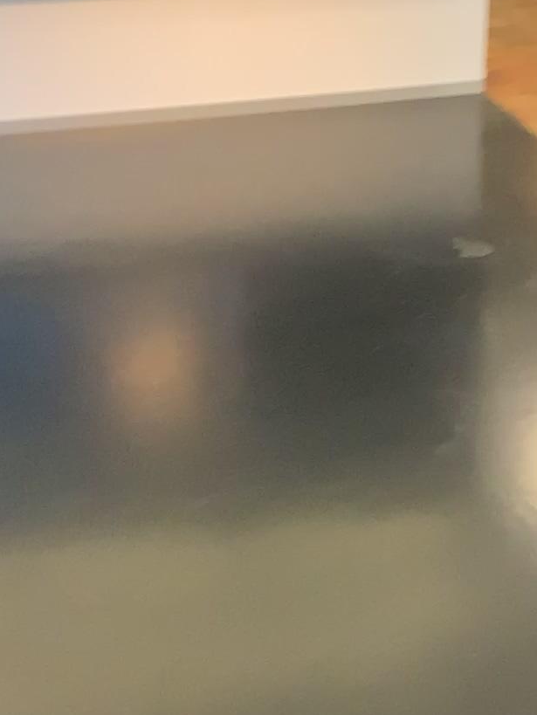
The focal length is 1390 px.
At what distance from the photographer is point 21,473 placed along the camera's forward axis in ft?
15.2

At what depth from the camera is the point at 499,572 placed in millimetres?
4075

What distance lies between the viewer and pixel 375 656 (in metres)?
3.76

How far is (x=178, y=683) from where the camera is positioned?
12.1ft

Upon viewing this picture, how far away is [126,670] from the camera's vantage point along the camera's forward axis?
12.3 ft

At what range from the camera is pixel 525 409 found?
4875 mm

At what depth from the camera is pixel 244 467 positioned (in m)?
4.63
